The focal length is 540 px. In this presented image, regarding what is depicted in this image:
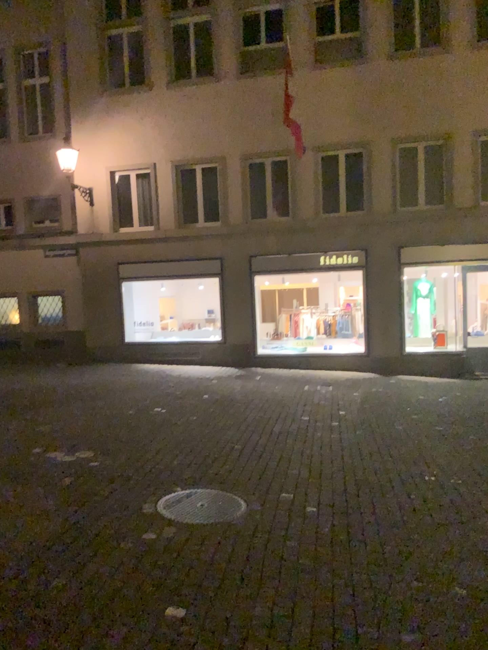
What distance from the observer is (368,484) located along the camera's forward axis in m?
4.99

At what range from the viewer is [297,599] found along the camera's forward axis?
3145 mm

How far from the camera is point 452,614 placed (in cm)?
300

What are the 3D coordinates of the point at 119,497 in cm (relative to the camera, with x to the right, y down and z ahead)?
(-100, 146, 442)

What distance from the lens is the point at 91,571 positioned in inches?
132

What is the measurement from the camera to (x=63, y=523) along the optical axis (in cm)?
393

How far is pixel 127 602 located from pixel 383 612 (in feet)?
4.71

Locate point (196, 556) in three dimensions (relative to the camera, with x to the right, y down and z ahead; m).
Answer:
(-0.31, 1.59, 3.62)

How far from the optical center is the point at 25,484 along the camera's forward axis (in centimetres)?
448

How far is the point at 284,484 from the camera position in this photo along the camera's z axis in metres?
4.89

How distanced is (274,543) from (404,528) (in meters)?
1.06

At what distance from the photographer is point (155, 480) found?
15.7 feet

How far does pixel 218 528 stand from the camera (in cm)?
406

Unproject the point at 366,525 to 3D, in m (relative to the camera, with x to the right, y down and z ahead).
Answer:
(0.95, 1.60, 4.18)
